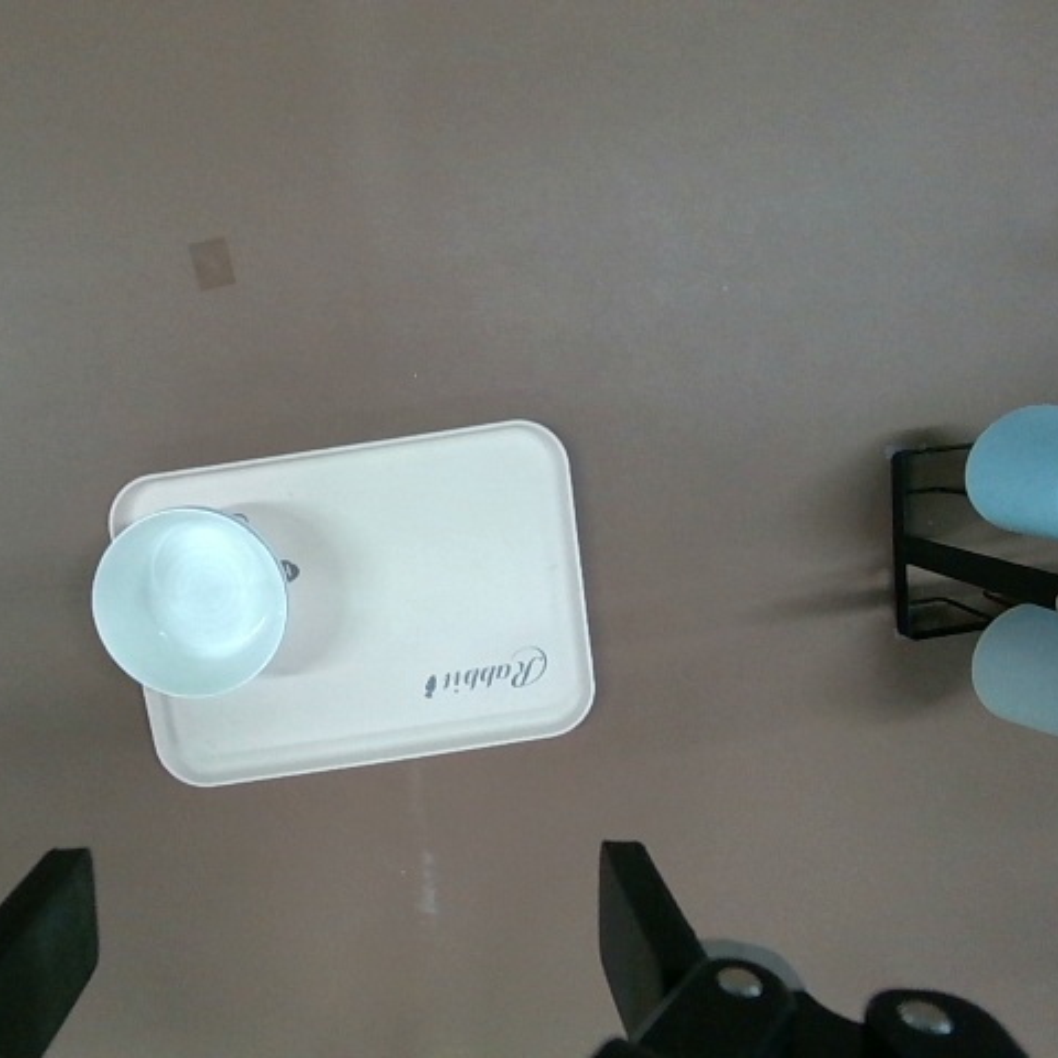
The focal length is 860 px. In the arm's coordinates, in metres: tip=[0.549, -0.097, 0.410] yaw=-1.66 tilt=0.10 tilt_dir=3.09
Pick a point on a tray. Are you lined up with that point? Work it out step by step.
Tray: pixel (444, 574)
Where the gripper would land: (388, 516)
Gap right in the picture ≈ 0.037 m
Gap up in the picture ≈ -0.041 m
Picture right, in the arm's axes = (cos(yaw), sin(yaw)) = (cos(-1.66), sin(-1.66)) = (-0.089, -0.996)
Picture up, in the arm's axes = (-sin(yaw), cos(yaw)) = (0.996, -0.089)
Move = gap right × picture right + gap up × picture up = 0.037 × (-0.089, -0.996) + (-0.041) × (0.996, -0.089) = (-0.044, -0.033) m
Goal = tip + move = (0.549, -0.097) + (-0.044, -0.033) = (0.505, -0.130) m
Length of the move = √((-0.044)² + (-0.033)²) = 0.055 m
Lined up (within 0.02 m)? 0.055 ≥ 0.02, so no
